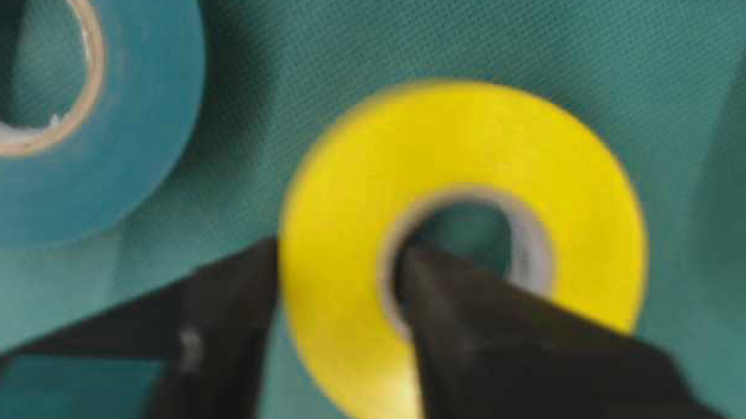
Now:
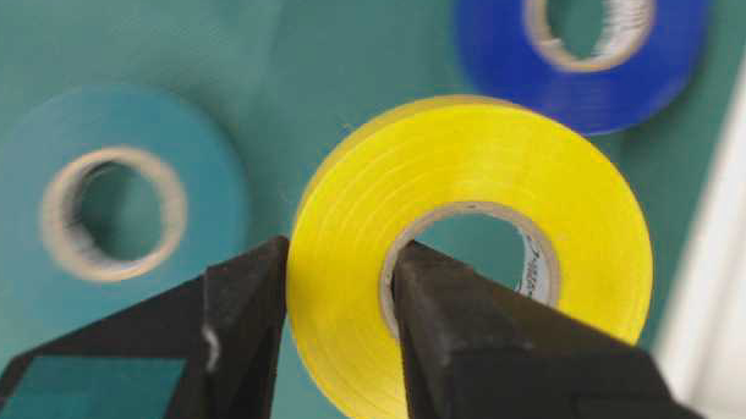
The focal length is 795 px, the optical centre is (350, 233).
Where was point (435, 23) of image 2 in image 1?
out of view
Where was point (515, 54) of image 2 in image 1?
out of view
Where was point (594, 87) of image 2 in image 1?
out of view
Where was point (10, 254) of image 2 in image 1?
out of view
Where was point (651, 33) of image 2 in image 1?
out of view
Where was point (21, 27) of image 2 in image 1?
out of view
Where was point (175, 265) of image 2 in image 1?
[99, 134]
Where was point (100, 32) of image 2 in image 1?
out of view
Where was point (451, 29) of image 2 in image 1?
out of view
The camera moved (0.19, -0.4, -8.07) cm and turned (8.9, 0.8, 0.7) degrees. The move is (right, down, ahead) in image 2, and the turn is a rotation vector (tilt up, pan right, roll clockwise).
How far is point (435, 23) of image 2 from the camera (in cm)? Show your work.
Same point in image 1: out of view, so can't triangulate
Depth by eye ≈ 24.7 cm
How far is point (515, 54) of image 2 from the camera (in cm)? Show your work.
Same point in image 1: out of view, so can't triangulate
Depth by eye ≈ 23.3 cm
